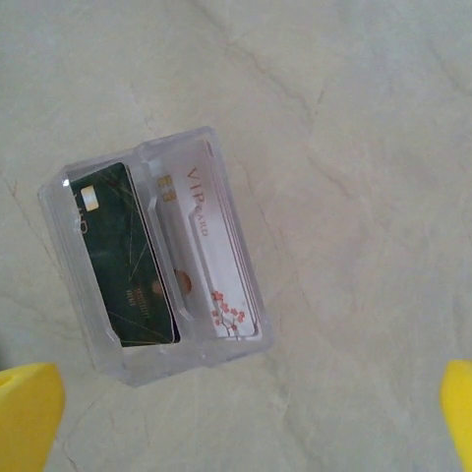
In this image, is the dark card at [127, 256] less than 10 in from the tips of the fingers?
Yes.

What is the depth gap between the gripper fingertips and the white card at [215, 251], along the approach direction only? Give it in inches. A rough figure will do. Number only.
3

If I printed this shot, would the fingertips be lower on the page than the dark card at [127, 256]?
Yes.

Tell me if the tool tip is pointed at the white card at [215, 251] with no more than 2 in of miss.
Yes.

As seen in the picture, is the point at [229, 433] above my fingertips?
No.

